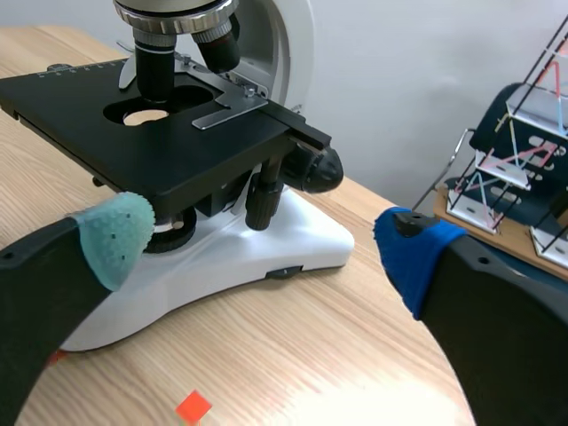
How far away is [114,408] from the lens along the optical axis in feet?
0.826

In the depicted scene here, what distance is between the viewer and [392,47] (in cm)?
120.8

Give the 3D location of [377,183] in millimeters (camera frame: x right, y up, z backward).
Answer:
(381, 121, -1508)

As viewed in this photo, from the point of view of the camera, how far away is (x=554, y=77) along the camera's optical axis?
1060mm

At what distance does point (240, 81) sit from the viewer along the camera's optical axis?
0.273 meters

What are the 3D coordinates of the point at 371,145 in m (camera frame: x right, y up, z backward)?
(0.337, 0.269, -1.433)

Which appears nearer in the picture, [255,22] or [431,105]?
[255,22]

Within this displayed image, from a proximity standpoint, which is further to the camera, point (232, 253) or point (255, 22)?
point (232, 253)

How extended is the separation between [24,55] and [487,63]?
1275 mm

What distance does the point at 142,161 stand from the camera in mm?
175

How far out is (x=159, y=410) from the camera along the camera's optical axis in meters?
0.258

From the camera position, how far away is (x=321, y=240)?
0.367 meters

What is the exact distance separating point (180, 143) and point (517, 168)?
114.5cm

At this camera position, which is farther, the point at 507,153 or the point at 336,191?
the point at 507,153

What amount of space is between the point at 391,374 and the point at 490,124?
3.360 feet

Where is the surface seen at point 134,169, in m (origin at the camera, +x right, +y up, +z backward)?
(-0.076, 0.021, -0.170)

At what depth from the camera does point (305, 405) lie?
286 mm

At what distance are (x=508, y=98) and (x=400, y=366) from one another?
1048 mm

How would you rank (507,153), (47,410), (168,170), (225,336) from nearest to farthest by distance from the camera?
(168,170), (47,410), (225,336), (507,153)

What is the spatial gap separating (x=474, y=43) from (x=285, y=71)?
1.138 meters

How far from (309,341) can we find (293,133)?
0.655ft

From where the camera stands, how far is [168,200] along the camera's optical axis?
0.542 feet

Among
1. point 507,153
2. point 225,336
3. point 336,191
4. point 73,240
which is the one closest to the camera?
point 73,240
